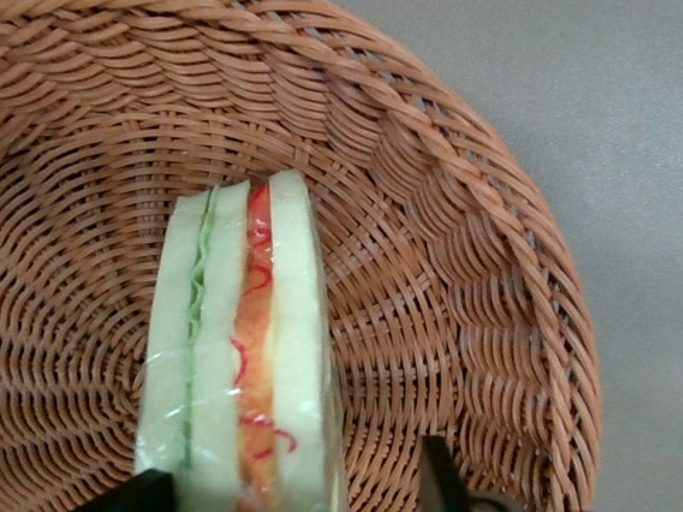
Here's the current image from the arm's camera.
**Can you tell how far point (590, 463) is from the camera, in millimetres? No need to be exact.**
Its depth is about 167 mm.

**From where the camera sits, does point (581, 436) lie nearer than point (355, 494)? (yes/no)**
Yes.

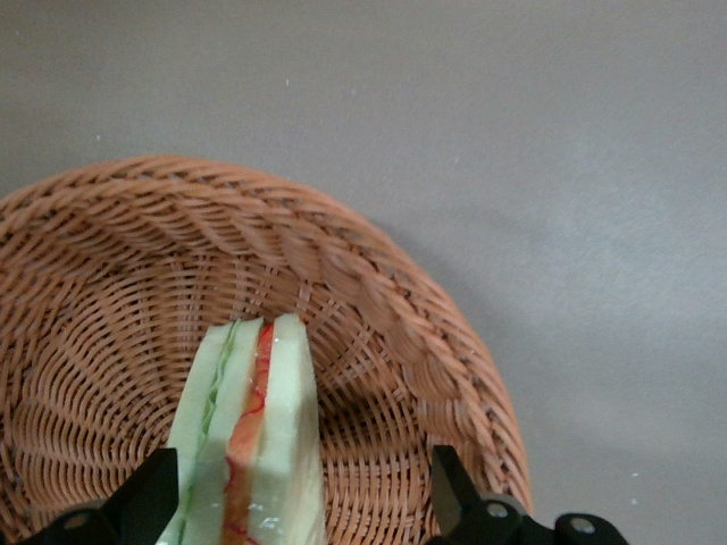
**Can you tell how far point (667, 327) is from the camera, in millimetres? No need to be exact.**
Its depth is about 207 mm.

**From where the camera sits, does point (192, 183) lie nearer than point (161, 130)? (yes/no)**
Yes.

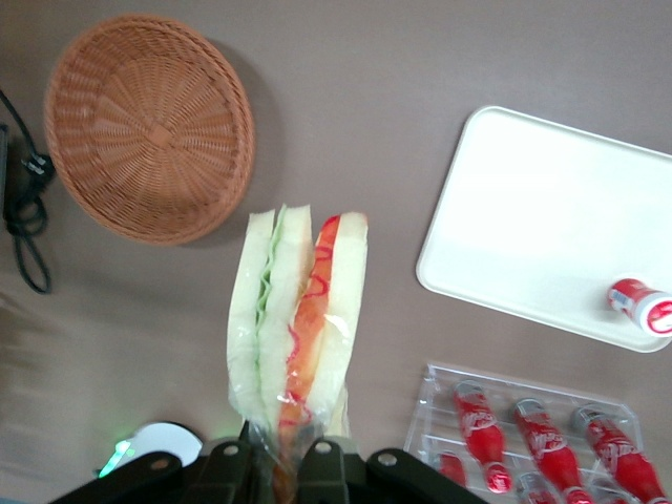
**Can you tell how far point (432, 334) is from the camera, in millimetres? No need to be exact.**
Its depth is about 620 mm.

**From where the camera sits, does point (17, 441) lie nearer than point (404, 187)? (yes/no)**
No.

